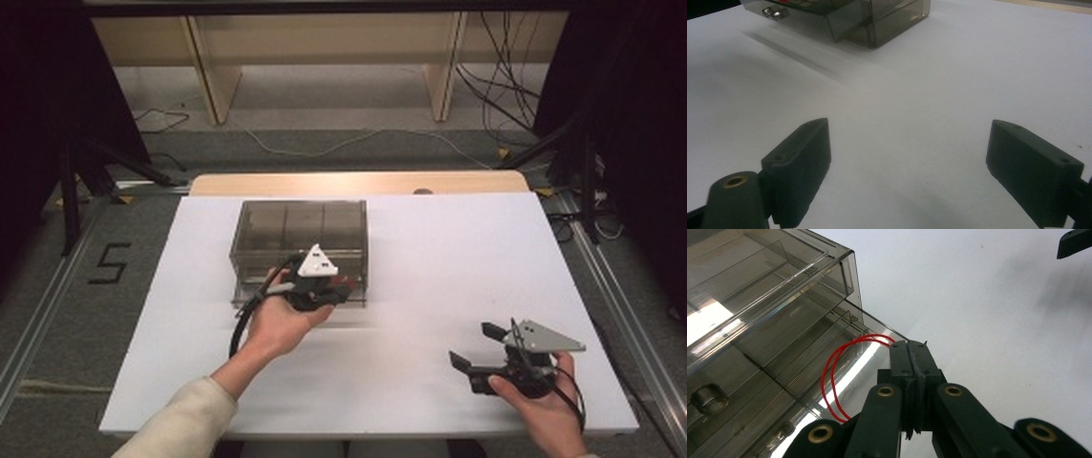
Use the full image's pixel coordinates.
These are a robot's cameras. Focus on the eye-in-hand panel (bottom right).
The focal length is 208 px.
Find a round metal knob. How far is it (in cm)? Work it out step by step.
Position in the image: (706, 399)
Opposite edges: (700, 387), (718, 412)
Span in pixels = sqrt((718 - 700)^2 + (412 - 387)^2) = 31 px
Actual span ≈ 1.4 cm
Distance = focal length * actual span / span in pixels = 208 * 1.4 / 31 = 9.4 cm
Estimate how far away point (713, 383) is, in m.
0.10
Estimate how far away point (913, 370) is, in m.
0.09
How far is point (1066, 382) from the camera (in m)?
0.20
